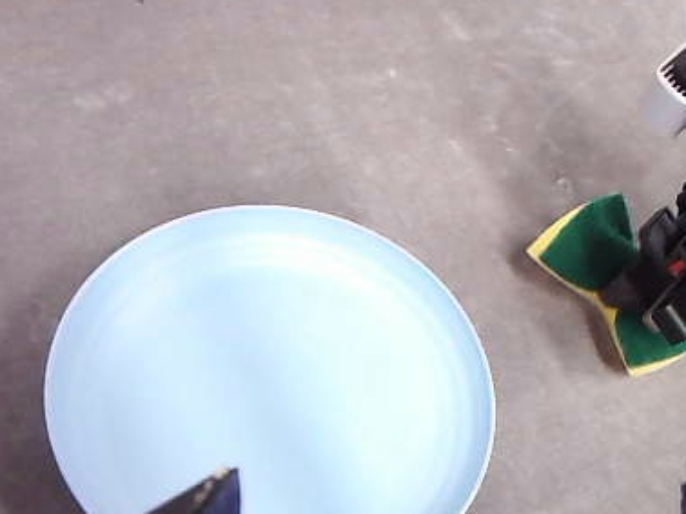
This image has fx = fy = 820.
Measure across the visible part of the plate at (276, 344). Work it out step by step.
Physical size: about 19.8 cm
Opposite edges: (76, 295), (469, 503)
Size in the image = sqrt((469 - 76)^2 + (503 - 295)^2) = 445 px
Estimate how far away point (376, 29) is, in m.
0.56
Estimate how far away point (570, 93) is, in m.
0.60
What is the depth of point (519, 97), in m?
0.58
